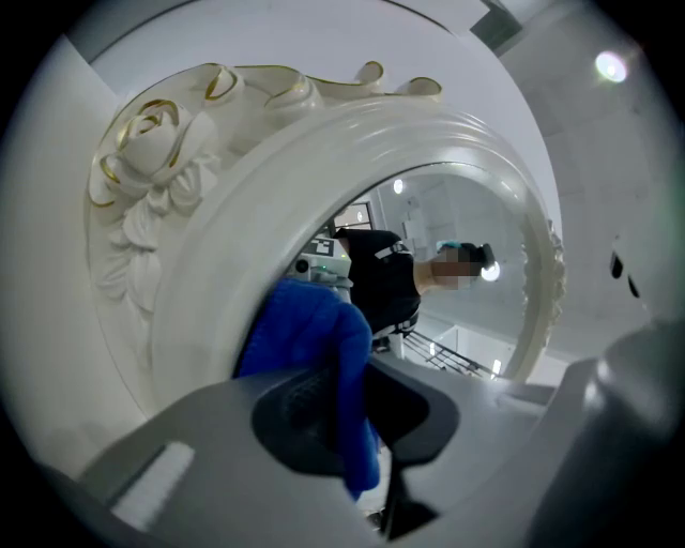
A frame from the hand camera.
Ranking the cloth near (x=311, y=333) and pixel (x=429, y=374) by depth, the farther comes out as the cloth near (x=311, y=333).
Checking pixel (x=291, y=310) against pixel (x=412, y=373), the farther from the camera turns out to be pixel (x=291, y=310).
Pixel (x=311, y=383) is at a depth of 2.7 inches.
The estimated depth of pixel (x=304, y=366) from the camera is 3.1 inches.
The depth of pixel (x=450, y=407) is 1.5 inches.
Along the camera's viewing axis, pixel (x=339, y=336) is 3.7 inches out.
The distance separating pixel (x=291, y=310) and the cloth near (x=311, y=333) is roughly 0.8 inches.
